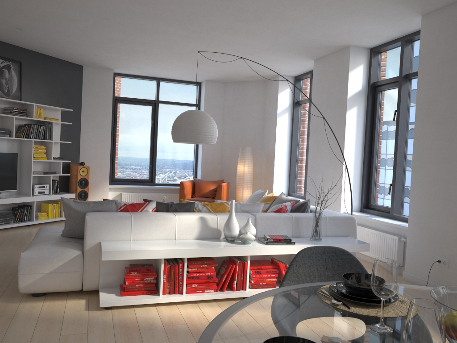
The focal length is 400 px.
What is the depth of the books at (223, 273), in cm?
369.0
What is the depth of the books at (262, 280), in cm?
384.0
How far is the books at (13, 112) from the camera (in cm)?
652.0
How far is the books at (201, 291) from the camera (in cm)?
363.1
